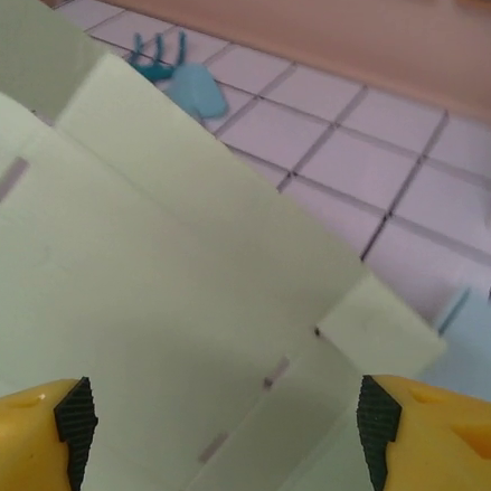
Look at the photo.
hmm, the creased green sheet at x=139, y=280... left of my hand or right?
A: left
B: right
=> A
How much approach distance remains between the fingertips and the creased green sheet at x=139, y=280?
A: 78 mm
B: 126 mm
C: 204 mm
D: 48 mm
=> A
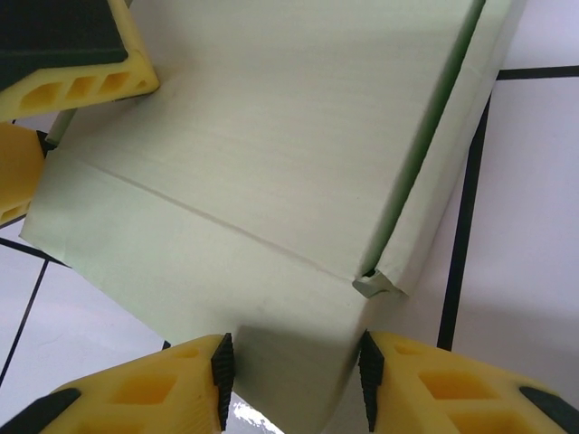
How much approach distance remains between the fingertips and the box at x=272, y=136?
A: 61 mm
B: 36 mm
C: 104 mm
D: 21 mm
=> B
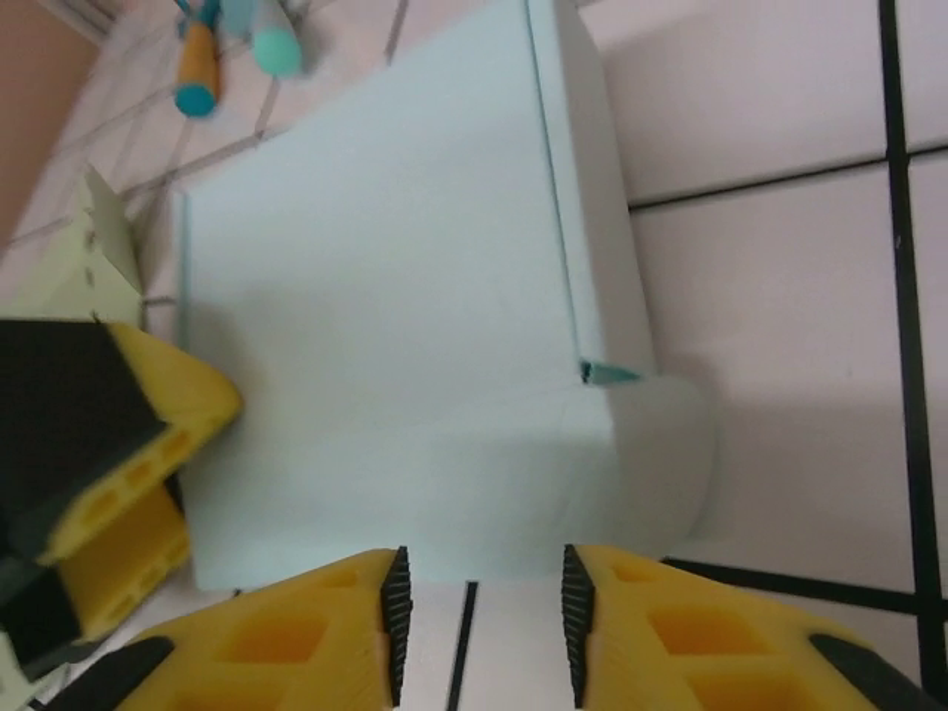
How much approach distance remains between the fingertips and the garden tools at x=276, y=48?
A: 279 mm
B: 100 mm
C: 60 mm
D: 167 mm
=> A
